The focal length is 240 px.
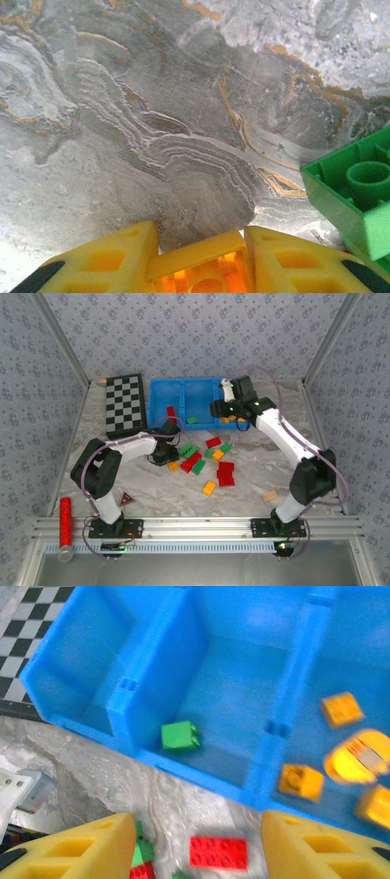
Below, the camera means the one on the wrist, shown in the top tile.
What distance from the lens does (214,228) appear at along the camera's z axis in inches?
3.82

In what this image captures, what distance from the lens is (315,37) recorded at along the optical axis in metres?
0.077

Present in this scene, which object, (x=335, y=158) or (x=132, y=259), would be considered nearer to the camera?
(x=132, y=259)

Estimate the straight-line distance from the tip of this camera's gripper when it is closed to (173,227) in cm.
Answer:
1.1

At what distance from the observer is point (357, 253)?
10.2cm

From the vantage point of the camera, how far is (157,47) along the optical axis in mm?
71

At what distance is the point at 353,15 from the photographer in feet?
0.252

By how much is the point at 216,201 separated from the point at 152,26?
6.4 cm

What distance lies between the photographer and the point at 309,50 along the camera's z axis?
7.8cm

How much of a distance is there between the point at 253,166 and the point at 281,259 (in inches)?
1.30

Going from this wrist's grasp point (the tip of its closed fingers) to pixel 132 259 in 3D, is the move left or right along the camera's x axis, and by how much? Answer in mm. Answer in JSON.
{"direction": "left", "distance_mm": 19}

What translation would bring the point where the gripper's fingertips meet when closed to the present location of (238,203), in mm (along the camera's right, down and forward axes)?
(15, -13, 2)

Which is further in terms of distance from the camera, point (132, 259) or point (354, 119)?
point (354, 119)

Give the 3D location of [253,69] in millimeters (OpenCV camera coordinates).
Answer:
(18, -25, 78)

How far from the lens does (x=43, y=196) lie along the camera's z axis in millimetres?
81

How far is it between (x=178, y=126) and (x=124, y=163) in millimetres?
22

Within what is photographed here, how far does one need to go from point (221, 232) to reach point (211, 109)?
51 millimetres

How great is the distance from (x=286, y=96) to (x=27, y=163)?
8.9 cm

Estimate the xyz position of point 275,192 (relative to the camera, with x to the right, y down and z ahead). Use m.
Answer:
(0.031, 0.018, 0.096)

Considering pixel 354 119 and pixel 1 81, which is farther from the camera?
pixel 354 119

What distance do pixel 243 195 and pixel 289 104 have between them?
0.125 ft

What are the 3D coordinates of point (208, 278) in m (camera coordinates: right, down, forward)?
(0.003, 0.043, 0.077)

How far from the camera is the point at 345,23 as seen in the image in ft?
0.253

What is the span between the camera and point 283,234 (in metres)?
0.078
